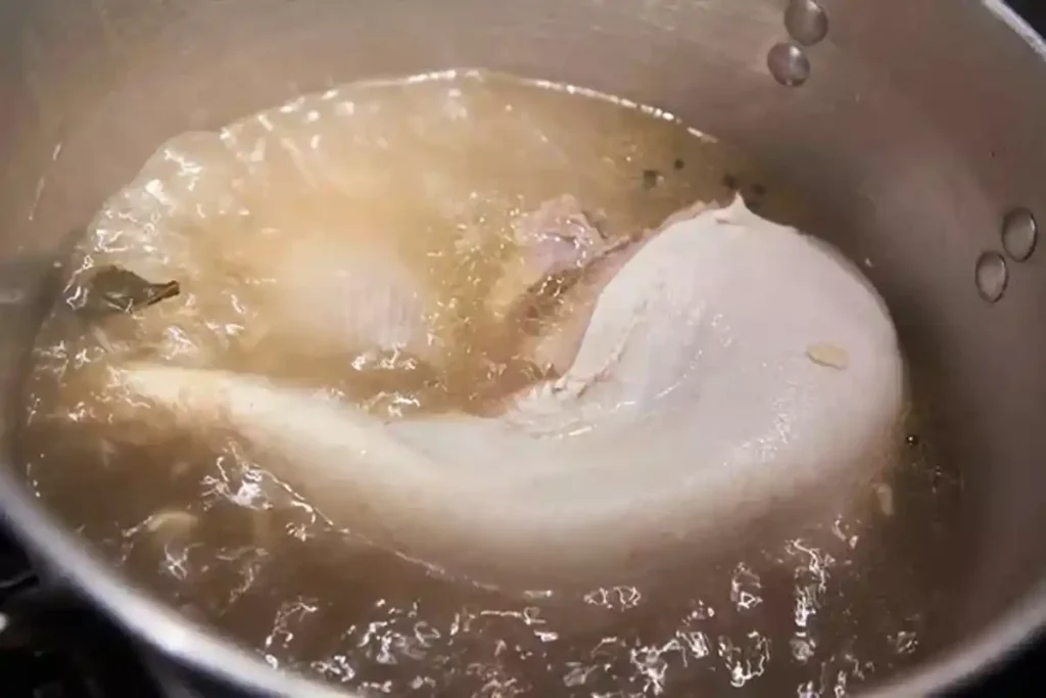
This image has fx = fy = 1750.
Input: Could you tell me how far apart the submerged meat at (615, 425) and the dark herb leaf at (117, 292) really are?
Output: 0.185 metres
